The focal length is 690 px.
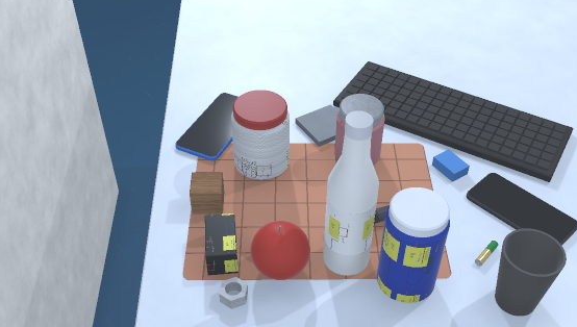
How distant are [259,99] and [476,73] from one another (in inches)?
17.44

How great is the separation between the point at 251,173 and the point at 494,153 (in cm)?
36.5

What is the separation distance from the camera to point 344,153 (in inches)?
30.08

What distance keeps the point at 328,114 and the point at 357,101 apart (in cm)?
12.1

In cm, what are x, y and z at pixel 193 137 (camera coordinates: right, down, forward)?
(-14.5, -3.9, 105.8)

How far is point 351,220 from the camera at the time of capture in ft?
2.635

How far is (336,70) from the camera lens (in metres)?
1.206

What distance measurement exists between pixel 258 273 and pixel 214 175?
15.7 centimetres

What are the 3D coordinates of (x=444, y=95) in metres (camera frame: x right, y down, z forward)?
(0.255, -0.112, 1.127)

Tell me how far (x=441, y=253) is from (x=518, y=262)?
0.118 m

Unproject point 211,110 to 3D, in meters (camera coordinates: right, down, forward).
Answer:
(-0.122, -0.084, 1.107)

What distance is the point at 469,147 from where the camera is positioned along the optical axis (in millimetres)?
1038

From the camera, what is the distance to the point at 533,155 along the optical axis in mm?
1020

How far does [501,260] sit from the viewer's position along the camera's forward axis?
2.611 ft

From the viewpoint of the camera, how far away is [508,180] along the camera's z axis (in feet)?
3.254

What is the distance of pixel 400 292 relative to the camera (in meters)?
0.824

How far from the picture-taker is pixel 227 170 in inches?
40.06
